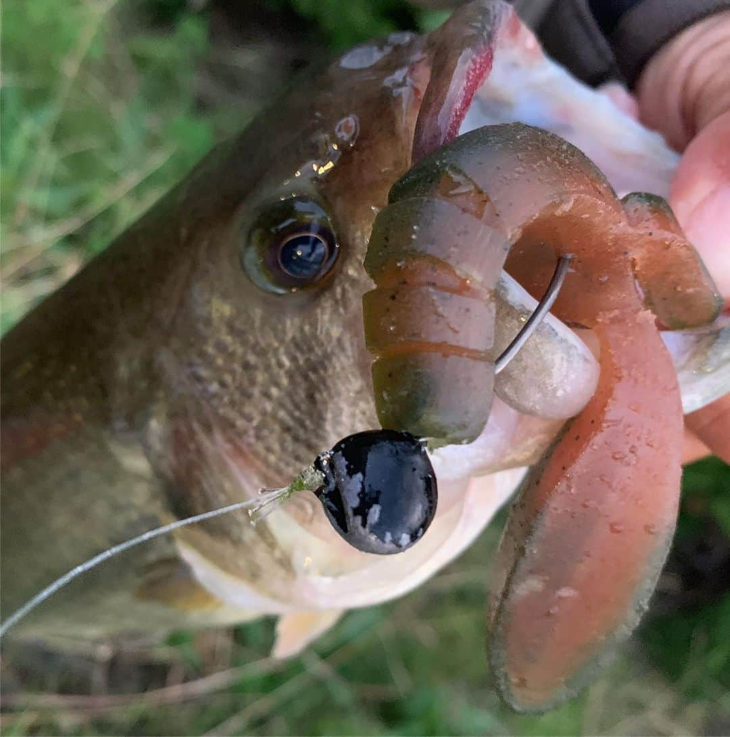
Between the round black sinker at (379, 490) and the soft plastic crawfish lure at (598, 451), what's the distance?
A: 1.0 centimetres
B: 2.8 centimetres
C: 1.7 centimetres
B: 2.8 centimetres
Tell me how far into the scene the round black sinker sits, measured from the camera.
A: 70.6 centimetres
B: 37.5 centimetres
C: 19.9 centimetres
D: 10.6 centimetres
D: 10.6 centimetres
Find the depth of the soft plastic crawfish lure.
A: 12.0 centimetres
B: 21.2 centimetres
A: 12.0 centimetres
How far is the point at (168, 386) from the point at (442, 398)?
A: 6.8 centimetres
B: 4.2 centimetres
A: 6.8 centimetres
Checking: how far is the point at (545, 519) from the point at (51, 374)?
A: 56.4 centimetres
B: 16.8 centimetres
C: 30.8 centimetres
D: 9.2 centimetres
D: 9.2 centimetres
